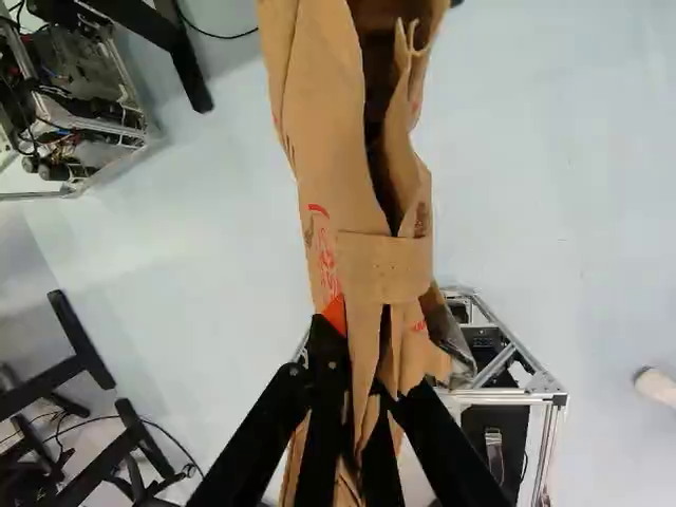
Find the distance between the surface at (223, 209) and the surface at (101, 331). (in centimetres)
Around 101.1 centimetres, point to point.

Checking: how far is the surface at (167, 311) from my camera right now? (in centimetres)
About 120.7 centimetres from the camera.

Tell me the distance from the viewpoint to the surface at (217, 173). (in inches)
About 39.0 inches.

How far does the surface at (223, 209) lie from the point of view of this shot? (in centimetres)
103.0 centimetres from the camera.

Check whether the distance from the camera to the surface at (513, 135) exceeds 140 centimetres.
no

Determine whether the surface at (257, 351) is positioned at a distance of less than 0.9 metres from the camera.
no

